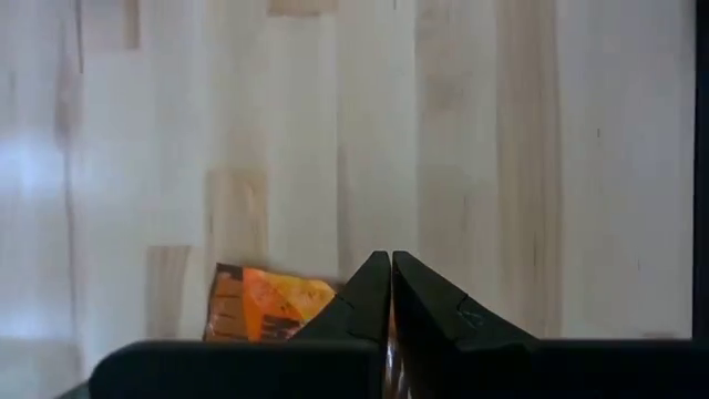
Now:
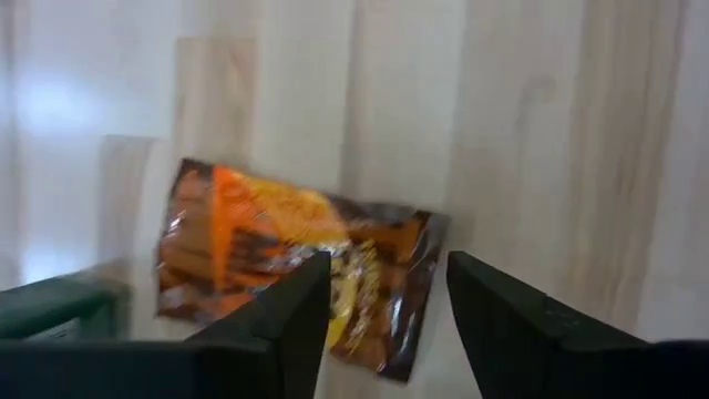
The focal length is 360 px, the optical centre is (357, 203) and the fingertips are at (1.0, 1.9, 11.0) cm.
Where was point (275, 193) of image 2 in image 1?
[291, 285]
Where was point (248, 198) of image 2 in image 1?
[271, 291]
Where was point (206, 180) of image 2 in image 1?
[237, 279]
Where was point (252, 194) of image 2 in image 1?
[273, 288]
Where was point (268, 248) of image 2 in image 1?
[291, 329]
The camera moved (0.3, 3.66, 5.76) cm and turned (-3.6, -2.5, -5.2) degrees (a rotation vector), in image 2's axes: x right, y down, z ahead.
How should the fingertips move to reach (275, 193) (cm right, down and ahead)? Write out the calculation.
Match in image 1: (291, 285)
Lens distortion: small
With the camera's turn undone = (291, 285) rotated by (3.6, 2.5, 5.2) degrees = (302, 256)
Shift in y = 256 - 193 = 63 px
Pixels from centre = 256 - 203 = 53 px
Depth = (focal length * move down - pixels from centre * move ahead) / shift = (360 * 3.66 - 53 * 5.76) / 63 = (1317.6 - 305.28) / 63 = 1012.32 / 63 = 16.1 cm
Right of the camera = (x - centre x) * depth / focal length = (275 - 357) * 16.1 / 360 = -3.7 cm
Down from the camera = (y - centre y) * depth / focal length = (193 - 203) * 16.1 / 360 = -0.4 cm
From the fingertips = (right, down, depth) - fingertips = (-3.7, -0.4, 16.1) - (1.0, 1.9, 11.0) = (-4.7, -2.3, 5.1) cm
Between the fingers? no
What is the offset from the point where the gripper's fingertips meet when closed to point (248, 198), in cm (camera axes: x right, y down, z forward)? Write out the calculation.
Match in image 1: (271, 291)
Lens distortion: small
With the camera's turn undone = (271, 291) rotated by (3.6, 2.5, 5.2) degrees = (282, 259)
Shift in y = 259 - 198 = 61 px
Pixels from centre = 259 - 203 = 56 px
Depth = (focal length * move down - pixels from centre * move ahead) / shift = (360 * 3.66 - 56 * 5.76) / 61 = (1317.6 - 322.56) / 61 = 995.04 / 61 = 16.3 cm
Right of the camera = (x - centre x) * depth / focal length = (248 - 357) * 16.3 / 360 = -4.9 cm
Down from the camera = (y - centre y) * depth / focal length = (198 - 203) * 16.3 / 360 = -0.2 cm
From the fingertips = (right, down, depth) - fingertips = (-4.9, -0.2, 16.3) - (1.0, 1.9, 11.0) = (-5.9, -2.1, 5.3) cm
Between the fingers? no
